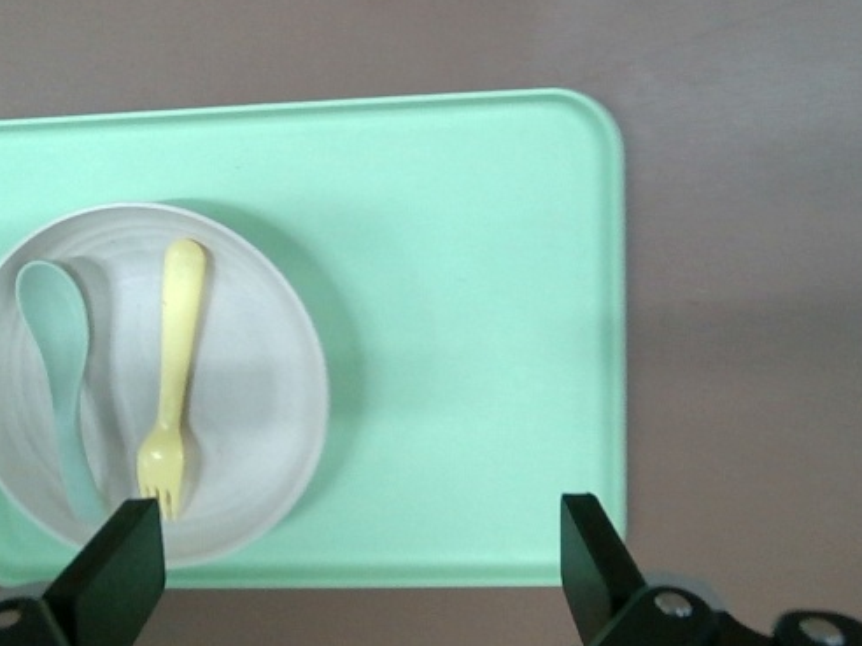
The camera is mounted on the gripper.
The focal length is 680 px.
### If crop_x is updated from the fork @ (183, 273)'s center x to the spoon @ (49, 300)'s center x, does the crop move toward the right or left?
Left

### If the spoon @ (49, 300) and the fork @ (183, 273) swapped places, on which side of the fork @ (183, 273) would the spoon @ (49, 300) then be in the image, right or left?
Right

